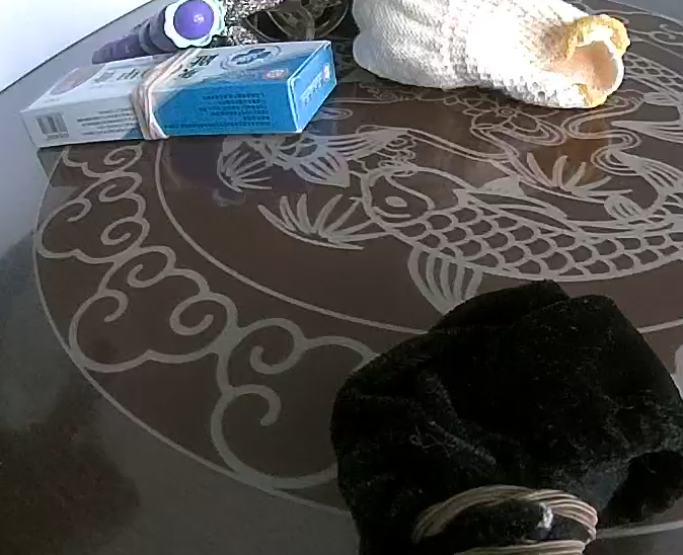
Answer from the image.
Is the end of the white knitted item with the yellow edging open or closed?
The end with the yellow edging is open.
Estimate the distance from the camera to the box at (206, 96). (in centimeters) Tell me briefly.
Looks like 24.0 centimeters.
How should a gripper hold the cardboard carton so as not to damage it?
Gently, without crushing its sides.
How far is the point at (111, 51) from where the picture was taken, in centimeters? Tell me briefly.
30.7 centimeters, roughly.
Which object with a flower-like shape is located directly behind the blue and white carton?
A purple item with a pale, scalloped rim.
